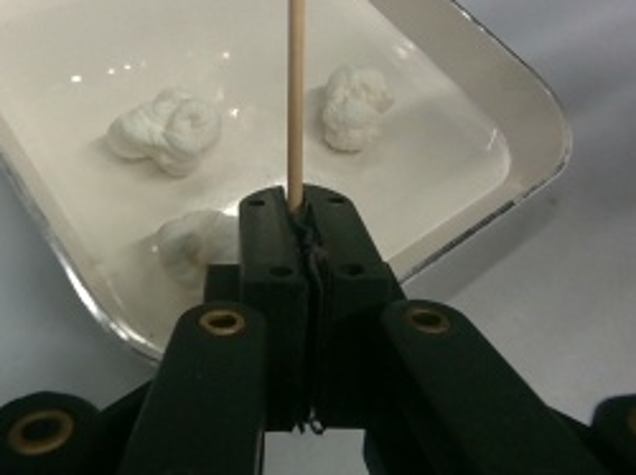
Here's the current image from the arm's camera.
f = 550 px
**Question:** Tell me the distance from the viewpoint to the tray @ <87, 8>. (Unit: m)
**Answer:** roughly 0.175 m

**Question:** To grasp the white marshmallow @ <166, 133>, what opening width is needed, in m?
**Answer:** roughly 0.023 m

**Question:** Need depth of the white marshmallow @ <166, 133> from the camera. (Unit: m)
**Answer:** roughly 0.148 m

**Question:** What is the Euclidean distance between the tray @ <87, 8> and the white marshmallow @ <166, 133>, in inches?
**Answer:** roughly 2.3 in

